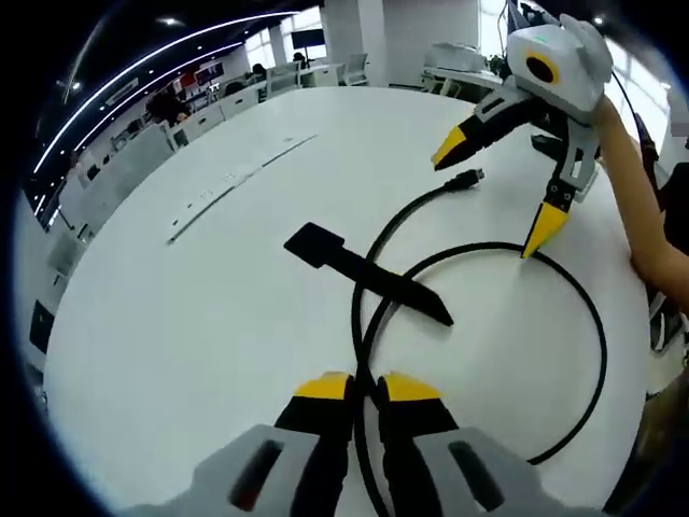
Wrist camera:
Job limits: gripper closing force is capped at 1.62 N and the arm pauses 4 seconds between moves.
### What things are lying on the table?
A long black cable, a flat black strap and a thin pale strip are on the table.

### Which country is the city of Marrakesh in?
Marrakesh is in Morocco.

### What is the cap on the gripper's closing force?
1.62 N

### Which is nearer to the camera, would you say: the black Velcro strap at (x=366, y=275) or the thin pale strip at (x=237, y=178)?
The black Velcro strap.

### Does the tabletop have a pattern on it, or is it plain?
The tabletop is plain white with no pattern.

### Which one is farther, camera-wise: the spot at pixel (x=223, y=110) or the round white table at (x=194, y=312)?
The spot at pixel (x=223, y=110).

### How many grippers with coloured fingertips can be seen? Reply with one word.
Two

